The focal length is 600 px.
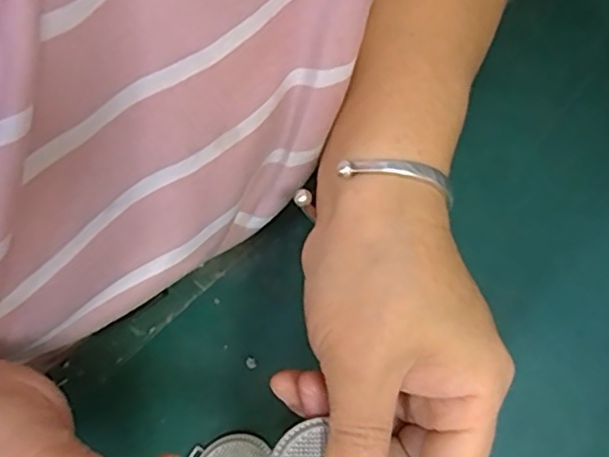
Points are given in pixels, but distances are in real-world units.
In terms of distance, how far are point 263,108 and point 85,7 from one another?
2.53 inches

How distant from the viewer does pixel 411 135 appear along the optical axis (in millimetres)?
199

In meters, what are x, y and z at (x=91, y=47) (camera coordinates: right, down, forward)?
(-0.057, -0.049, 0.180)

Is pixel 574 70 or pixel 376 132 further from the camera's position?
pixel 574 70

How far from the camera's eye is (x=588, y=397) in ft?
0.882

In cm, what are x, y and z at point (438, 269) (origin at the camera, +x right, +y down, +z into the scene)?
(4.2, 1.3, 18.2)

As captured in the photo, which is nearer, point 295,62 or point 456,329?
point 456,329

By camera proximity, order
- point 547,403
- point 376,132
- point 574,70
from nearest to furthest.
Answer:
point 376,132
point 547,403
point 574,70

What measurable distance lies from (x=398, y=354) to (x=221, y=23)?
0.111m

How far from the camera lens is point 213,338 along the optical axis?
0.301m

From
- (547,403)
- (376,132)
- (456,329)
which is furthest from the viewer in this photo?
(547,403)

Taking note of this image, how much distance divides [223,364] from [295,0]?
17.4cm

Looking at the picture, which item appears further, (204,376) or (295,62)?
(204,376)

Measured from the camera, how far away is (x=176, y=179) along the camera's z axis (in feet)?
0.721

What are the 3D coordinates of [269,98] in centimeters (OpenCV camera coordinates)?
(-1.1, -4.5, 21.6)

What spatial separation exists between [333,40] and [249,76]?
1.17 inches

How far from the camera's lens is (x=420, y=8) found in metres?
0.224

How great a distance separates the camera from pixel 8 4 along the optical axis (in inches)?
5.99

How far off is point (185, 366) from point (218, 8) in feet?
0.579

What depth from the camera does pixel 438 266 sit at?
18.3 cm

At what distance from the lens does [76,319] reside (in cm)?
24.0

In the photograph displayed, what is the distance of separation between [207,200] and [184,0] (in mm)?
74

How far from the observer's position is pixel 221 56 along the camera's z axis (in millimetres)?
192
